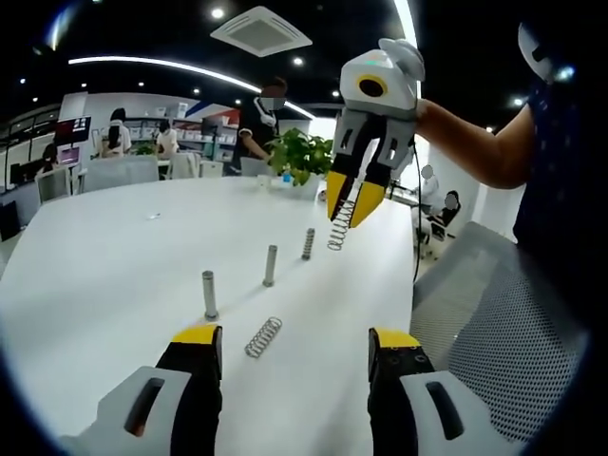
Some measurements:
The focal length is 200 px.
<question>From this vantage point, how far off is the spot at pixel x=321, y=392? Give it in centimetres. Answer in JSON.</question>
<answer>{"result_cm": 13.5}</answer>
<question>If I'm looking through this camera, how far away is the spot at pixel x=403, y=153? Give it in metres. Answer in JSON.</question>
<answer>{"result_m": 0.167}</answer>
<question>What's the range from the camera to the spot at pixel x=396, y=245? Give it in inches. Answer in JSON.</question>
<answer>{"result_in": 21.5}</answer>
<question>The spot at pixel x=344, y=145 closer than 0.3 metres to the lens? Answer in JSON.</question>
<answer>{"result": true}</answer>
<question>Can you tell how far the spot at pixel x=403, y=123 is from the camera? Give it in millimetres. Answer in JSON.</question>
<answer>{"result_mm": 166}</answer>
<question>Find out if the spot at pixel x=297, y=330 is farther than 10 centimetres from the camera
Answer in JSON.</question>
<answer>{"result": true}</answer>
